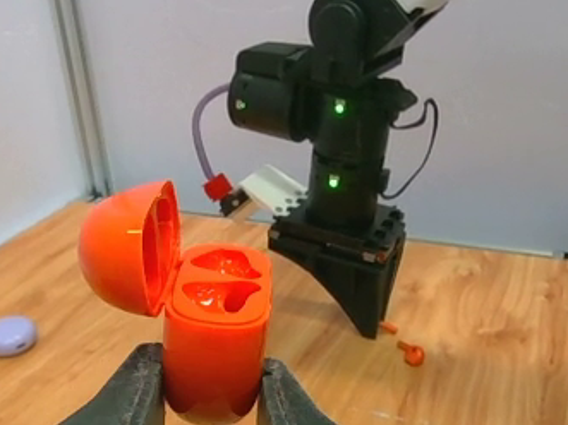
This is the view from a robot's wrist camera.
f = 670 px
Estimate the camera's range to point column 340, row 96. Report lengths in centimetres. 50
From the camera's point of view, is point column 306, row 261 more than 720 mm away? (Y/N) N
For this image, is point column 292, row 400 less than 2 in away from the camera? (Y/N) N
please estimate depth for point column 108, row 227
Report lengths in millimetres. 124
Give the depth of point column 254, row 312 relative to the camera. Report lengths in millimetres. 123
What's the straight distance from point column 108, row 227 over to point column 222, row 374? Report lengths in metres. 0.03
